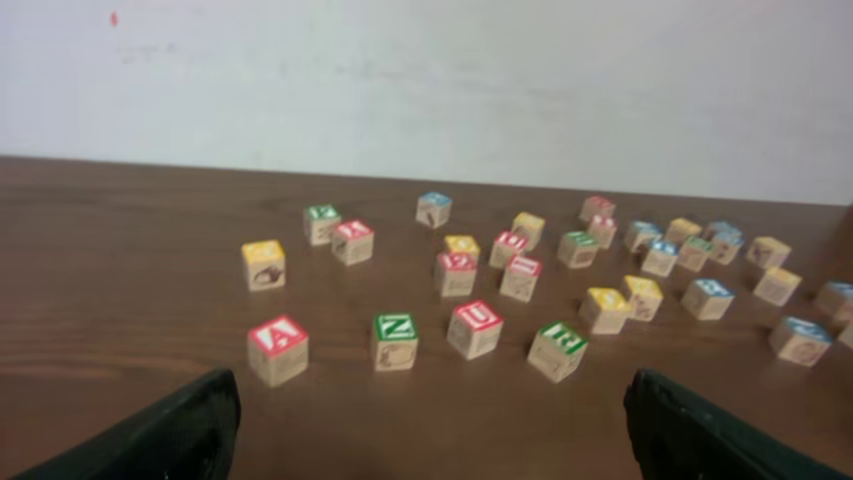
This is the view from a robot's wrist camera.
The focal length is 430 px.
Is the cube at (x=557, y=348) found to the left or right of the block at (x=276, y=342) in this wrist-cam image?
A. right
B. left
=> A.
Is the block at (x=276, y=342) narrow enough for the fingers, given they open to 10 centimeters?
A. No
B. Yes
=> B.
